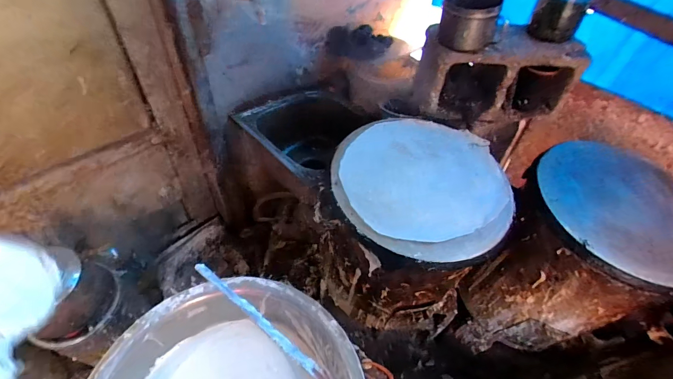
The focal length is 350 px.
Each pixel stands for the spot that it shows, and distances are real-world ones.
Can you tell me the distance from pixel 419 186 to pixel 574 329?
60.1 centimetres

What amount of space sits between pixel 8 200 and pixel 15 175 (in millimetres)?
80

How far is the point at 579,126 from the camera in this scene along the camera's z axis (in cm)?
107.9

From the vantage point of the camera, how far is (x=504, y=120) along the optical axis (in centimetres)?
99.1

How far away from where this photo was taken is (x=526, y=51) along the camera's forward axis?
870mm

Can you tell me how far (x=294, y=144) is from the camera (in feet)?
4.427

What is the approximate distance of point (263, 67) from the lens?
1.090m

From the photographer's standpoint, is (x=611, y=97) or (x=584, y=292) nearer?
(x=584, y=292)

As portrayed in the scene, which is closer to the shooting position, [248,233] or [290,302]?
[290,302]

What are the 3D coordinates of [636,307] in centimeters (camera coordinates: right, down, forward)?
(63.1, 24.7, 72.8)

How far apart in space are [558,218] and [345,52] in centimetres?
81.5

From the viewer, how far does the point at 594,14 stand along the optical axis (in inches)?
36.37

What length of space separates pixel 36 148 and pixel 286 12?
0.764 meters

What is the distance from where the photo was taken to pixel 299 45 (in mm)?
1124

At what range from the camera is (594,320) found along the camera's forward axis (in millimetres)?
825

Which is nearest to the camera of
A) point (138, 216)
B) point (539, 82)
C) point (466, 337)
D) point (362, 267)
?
point (362, 267)

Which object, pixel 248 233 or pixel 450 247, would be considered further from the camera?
pixel 248 233

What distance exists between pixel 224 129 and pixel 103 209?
478 millimetres

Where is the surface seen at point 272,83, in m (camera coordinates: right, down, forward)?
(-0.215, -0.353, 1.156)

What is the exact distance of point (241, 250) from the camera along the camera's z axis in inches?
60.46

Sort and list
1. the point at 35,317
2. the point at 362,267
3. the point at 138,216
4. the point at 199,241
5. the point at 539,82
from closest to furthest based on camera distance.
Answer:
the point at 35,317, the point at 362,267, the point at 539,82, the point at 138,216, the point at 199,241

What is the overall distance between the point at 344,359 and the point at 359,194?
32.8 centimetres

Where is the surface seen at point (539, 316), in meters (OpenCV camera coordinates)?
(0.516, 0.322, 0.881)
